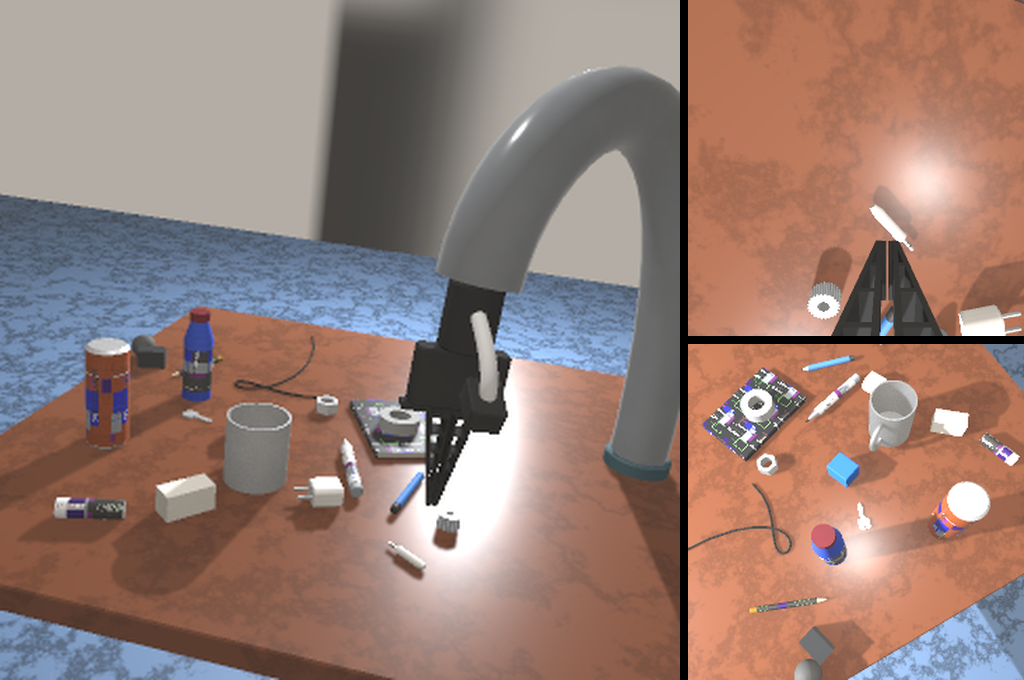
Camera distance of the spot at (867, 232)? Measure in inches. Estimated at 9.6 inches.
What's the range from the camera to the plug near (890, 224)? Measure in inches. Somewhere near 9.1 inches.
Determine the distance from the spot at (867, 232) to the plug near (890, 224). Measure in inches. It's about 0.9 inches.
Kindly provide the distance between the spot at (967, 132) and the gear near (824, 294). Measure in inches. 6.8 inches
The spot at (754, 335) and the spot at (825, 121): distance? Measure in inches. I get 8.4 inches.
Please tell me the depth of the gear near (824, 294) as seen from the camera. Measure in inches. I'd estimate 9.6 inches.
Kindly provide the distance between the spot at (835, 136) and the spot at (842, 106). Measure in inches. Best guess: 0.8 inches.
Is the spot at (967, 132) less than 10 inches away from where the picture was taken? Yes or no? Yes.
